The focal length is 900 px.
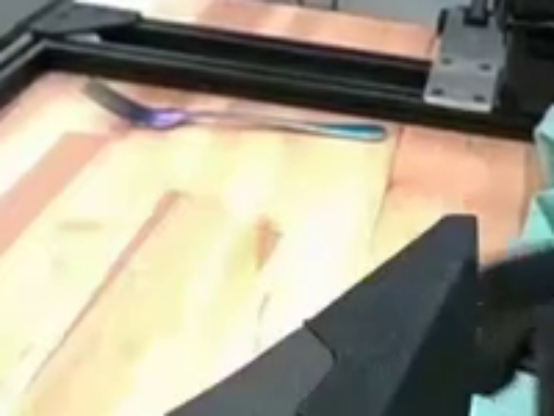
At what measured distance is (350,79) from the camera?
2.284ft

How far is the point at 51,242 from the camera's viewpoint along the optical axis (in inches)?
21.69

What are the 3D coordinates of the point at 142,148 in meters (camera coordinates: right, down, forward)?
(-0.085, -0.041, 0.635)

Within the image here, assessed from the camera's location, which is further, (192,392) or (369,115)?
(369,115)

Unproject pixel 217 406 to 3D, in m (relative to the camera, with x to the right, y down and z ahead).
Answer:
(-0.004, 0.013, 0.066)

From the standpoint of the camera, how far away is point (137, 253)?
543 mm

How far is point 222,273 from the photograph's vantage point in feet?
1.732

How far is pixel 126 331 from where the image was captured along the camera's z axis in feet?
1.615

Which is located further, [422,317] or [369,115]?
[369,115]

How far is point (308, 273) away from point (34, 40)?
1.049 ft

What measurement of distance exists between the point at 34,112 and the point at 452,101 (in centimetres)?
28.8

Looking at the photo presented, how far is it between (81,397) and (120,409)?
0.020 metres

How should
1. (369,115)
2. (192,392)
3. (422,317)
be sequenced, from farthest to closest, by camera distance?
1. (369,115)
2. (192,392)
3. (422,317)

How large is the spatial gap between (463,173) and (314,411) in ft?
1.846

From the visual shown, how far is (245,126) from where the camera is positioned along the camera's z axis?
0.661m

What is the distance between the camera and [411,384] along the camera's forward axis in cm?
6.8

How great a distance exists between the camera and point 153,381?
463 mm

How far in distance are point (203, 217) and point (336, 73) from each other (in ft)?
0.641

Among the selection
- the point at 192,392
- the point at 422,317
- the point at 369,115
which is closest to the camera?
the point at 422,317

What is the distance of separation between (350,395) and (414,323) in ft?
0.040

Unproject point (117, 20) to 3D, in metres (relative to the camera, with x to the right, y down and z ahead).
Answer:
(-0.122, -0.150, 0.755)

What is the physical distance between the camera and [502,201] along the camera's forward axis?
22.93 inches
